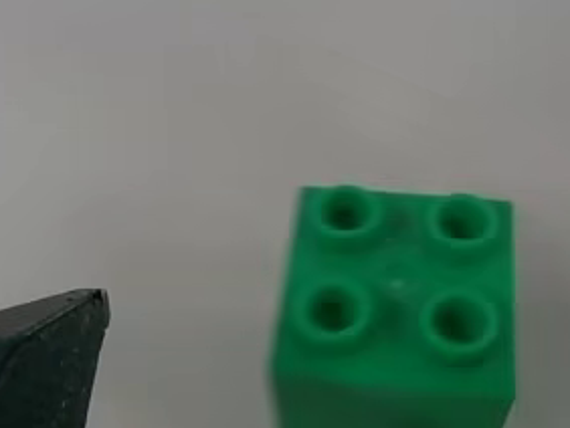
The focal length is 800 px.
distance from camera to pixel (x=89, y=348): 10 cm
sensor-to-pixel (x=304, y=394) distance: 10 cm
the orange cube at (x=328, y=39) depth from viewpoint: orange cube not visible
